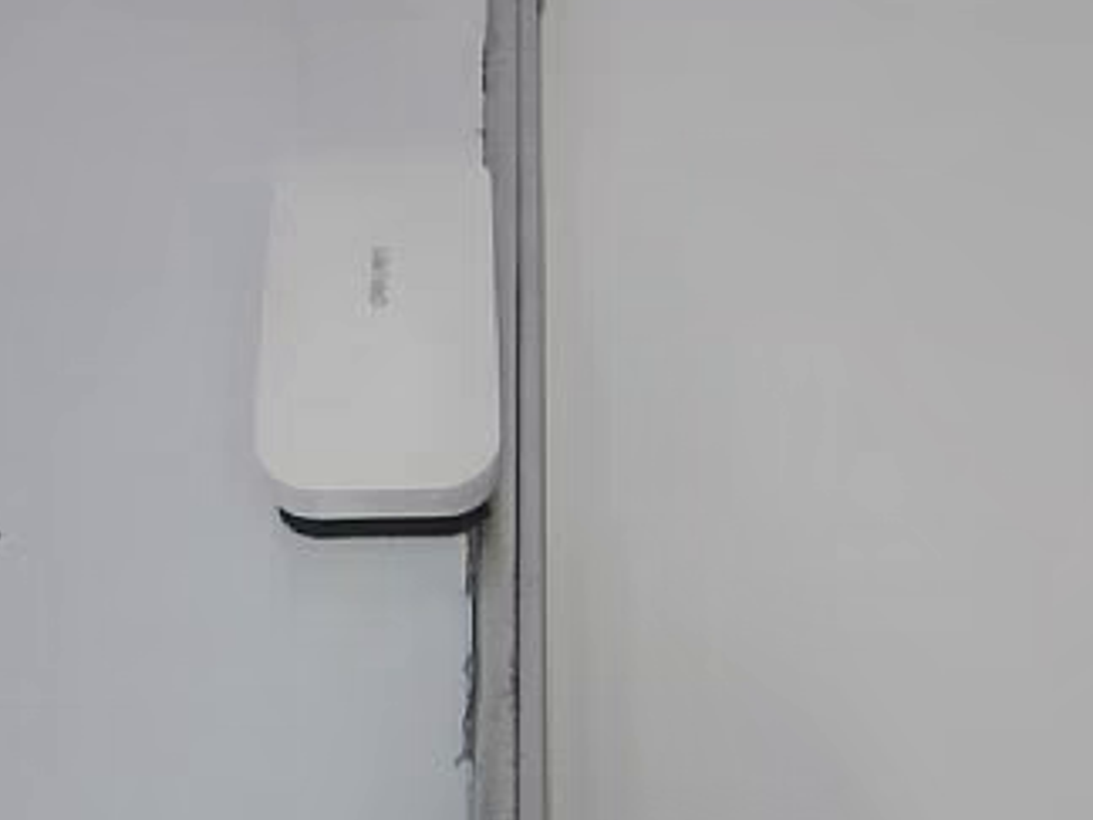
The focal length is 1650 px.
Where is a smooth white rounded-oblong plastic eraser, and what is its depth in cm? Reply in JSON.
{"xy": [376, 399], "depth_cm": 42.2}
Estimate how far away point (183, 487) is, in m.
0.431
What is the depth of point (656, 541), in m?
0.438
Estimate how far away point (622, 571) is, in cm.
43.1
